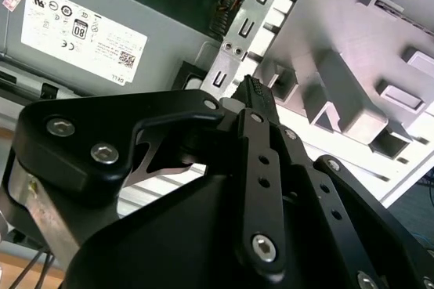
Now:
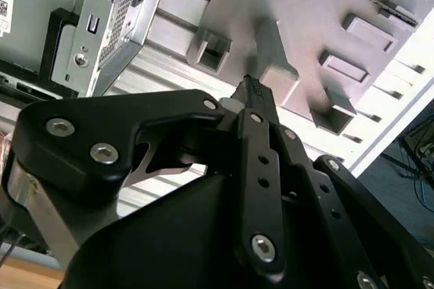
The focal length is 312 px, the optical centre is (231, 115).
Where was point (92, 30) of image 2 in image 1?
[217, 84]
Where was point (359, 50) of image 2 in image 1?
[415, 80]
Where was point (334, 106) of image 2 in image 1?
[391, 133]
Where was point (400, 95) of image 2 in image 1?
out of view
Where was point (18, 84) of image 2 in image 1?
hidden
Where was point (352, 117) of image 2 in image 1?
[407, 143]
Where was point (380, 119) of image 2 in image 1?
[428, 142]
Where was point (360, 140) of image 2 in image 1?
[407, 161]
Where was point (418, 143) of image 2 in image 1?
out of view
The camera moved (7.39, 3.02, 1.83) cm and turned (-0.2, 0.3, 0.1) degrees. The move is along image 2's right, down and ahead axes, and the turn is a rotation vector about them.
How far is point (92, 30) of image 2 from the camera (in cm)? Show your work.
Match in image 1: (217, 84)
Lens distortion: small
Without the rotation = (217, 84) rotated by (0.2, -0.3, -0.1) degrees = (215, 83)
Disparity in x = 215 - 92 = 123 px
Pixels from centre = 215 - 231 = -16 px
Depth = (focal length * move right - pixels from centre * move ahead) / disparity = (312 * 7.39 - (-16) * 1.83) / 123 = (2305.68 - (-29.28)) / 123 = 2334.96 / 123 = 19.0 cm
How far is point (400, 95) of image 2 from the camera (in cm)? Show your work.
Match in image 1: out of view, so can't triangulate
Depth: about 39.6 cm
